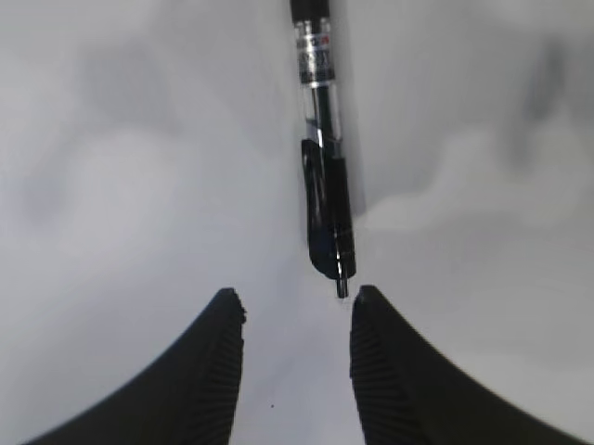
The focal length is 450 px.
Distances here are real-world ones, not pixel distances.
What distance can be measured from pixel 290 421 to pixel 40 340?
3.91 inches

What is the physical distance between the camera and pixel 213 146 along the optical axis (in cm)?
15.2

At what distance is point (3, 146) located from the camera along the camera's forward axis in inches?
5.89

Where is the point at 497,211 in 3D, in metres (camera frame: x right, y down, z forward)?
(0.070, 0.003, 0.162)

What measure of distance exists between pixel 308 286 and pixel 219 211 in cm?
4.2

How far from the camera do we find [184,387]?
7.4 cm

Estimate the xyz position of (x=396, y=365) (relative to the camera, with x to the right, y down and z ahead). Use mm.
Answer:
(17, 28, 80)

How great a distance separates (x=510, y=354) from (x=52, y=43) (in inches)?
7.67

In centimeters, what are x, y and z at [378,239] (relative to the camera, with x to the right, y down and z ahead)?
(2.8, 1.3, 16.3)

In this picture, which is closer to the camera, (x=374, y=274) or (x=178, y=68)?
(x=178, y=68)

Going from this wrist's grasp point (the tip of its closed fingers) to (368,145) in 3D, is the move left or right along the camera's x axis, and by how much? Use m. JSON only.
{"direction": "right", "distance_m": 0.025}

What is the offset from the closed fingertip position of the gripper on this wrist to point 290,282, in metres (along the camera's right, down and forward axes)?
(-0.002, 0.003, 0.045)

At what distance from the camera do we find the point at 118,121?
0.149 metres

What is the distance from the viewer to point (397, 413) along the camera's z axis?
0.076 metres

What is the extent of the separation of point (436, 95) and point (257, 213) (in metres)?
0.072

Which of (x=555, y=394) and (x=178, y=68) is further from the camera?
(x=555, y=394)

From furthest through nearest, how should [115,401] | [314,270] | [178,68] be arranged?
[314,270], [178,68], [115,401]

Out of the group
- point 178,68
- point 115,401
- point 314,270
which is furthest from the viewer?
point 314,270

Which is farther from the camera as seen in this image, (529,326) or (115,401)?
(529,326)

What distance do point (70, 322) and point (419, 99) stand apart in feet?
0.480

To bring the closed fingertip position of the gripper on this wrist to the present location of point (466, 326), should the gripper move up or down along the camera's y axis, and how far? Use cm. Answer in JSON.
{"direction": "down", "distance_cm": 2.1}

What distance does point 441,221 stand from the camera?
0.162 m

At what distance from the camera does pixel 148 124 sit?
0.149 meters

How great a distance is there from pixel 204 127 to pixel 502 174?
0.103 metres

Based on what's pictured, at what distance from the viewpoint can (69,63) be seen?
0.471ft

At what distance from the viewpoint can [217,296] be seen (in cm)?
10.8

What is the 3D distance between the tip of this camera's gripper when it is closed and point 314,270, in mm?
45
